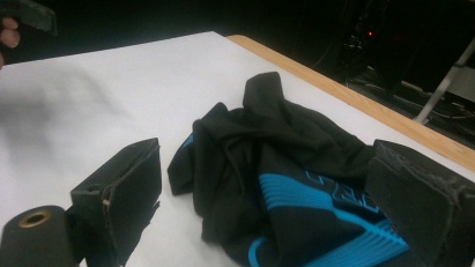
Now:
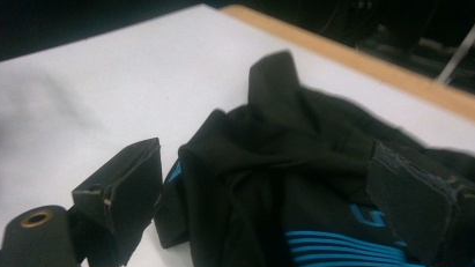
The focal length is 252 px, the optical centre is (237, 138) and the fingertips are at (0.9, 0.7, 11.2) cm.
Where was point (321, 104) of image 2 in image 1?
[296, 111]
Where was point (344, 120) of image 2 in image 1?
[310, 122]
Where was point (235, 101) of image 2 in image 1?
[233, 105]
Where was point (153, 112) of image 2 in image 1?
[168, 108]
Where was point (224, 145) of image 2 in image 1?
[224, 122]
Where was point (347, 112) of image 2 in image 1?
[315, 121]
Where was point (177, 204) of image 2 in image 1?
[187, 161]
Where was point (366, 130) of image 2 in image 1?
[325, 130]
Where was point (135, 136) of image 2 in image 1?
[154, 123]
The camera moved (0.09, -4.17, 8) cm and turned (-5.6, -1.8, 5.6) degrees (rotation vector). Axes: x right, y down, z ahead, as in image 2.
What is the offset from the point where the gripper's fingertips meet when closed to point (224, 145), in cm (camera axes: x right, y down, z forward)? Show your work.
In image 1: (224, 122)
Lens distortion: small
Without the rotation = (224, 122) rotated by (5.6, 1.8, -5.6) degrees = (229, 98)
Parallax in y = 98 - 145 = -47 px
Pixels from centre = 98 - 138 = -40 px
Depth = (focal length · move down - pixels from centre · move ahead) / parallax = (252 · (-4.17) - (-40) · 8) / (-47) = (-1050.84 - (-320)) / (-47) = -730.84 / (-47) = 15.5 cm
Right of the camera = (x - centre x) · depth / focal length = (224 - 237) · 15.5 / 252 = -0.8 cm
Down from the camera = (y - centre y) · depth / focal length = (145 - 138) · 15.5 / 252 = 0.4 cm
From the fingertips = (right, down, depth) - fingertips = (-0.8, 0.4, 15.5) - (0.9, 0.7, 11.2) = (-1.7, -0.3, 4.3) cm
Would the fingertips close on that exact spot? no
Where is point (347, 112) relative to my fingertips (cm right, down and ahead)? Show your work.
In image 1: (315, 121)
Lens distortion: small
Without the rotation = (315, 121) rotated by (5.6, 1.8, -5.6) degrees = (322, 88)
Parallax in x = 322 - 347 = -25 px
Pixels from centre = 322 - 237 = 85 px
Depth = (focal length · move right - pixels from centre · move ahead) / parallax = (252 · 0.09 - 85 · 8) / (-25) = (22.68 - 680) / (-25) = -657.32 / (-25) = 26.3 cm
Right of the camera = (x - centre x) · depth / focal length = (347 - 237) · 26.3 / 252 = 11.5 cm
Down from the camera = (y - centre y) · depth / focal length = (112 - 138) · 26.3 / 252 = -2.7 cm
From the fingertips = (right, down, depth) - fingertips = (11.5, -2.7, 26.3) - (0.9, 0.7, 11.2) = (10.6, -3.4, 15.1) cm
Would the fingertips close on that exact spot? no
